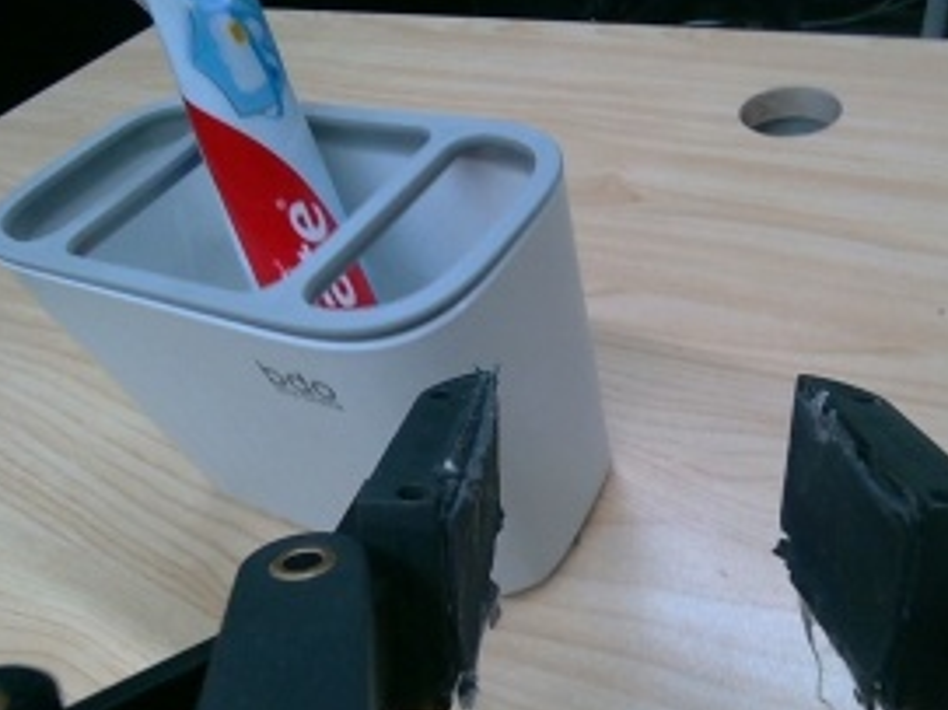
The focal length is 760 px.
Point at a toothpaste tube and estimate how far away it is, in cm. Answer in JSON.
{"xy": [260, 155], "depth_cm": 17.9}
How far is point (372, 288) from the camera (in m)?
0.20
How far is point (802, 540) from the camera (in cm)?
9.8
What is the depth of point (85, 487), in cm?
28.6
